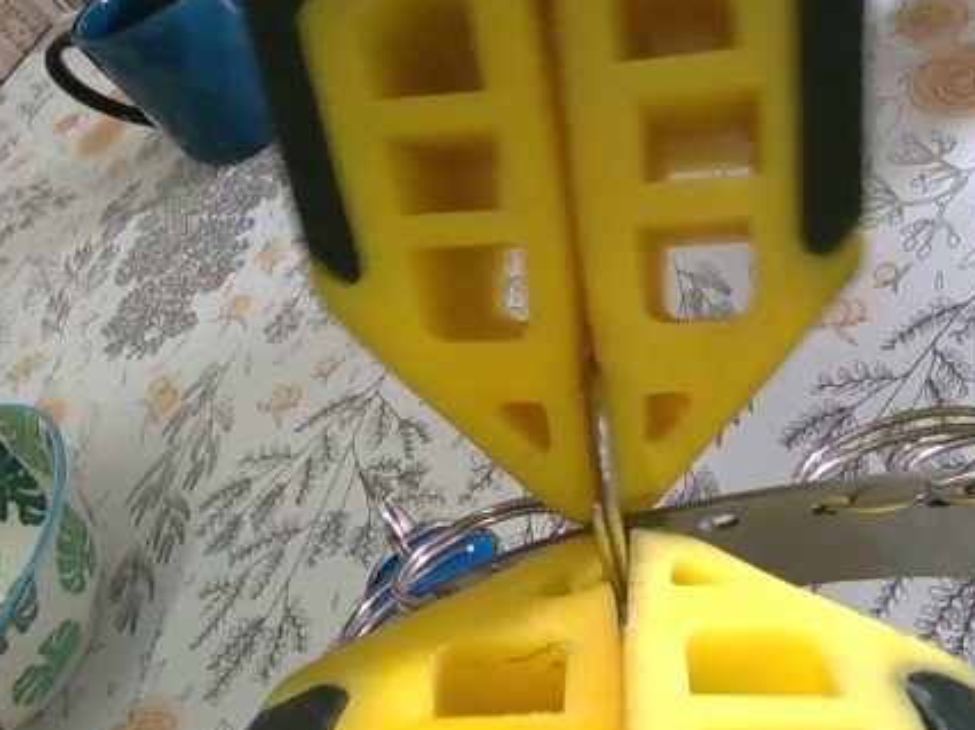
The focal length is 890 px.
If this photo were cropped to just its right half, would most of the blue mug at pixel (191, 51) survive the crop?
No.

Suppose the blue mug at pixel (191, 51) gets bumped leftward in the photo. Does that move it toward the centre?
No.

